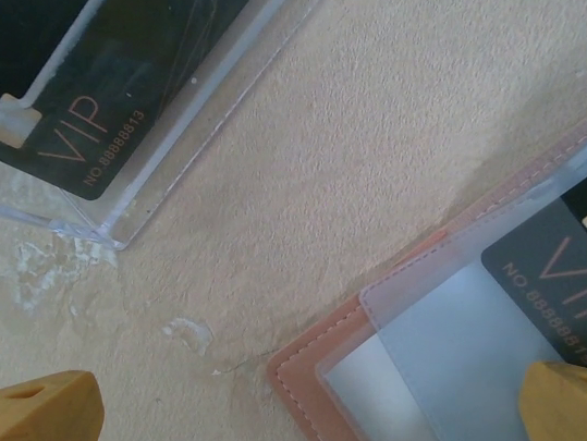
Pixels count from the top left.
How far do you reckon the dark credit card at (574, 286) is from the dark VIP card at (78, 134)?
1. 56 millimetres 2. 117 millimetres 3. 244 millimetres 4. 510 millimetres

2

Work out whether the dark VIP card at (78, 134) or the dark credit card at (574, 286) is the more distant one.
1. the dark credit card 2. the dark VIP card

2

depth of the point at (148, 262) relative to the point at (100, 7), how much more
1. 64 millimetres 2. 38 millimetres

2

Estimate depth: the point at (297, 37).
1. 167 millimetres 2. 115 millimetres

2

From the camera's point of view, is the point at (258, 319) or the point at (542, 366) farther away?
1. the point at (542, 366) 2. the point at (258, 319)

2

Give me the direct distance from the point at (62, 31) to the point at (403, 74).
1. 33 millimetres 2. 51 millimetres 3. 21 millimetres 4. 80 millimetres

4

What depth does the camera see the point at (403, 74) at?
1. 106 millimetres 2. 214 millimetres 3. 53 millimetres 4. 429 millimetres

1

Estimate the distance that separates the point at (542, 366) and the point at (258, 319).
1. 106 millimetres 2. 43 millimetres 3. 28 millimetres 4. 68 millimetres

4

